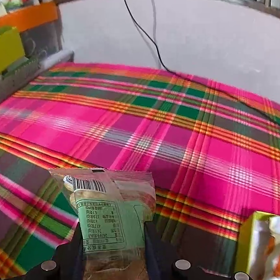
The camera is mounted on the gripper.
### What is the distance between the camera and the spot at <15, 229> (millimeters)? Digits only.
164

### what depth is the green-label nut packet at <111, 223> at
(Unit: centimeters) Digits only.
10

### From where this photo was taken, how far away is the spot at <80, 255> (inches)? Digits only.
3

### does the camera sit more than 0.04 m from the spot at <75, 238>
Yes.

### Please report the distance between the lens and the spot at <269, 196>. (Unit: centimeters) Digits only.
20

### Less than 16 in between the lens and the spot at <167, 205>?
Yes.

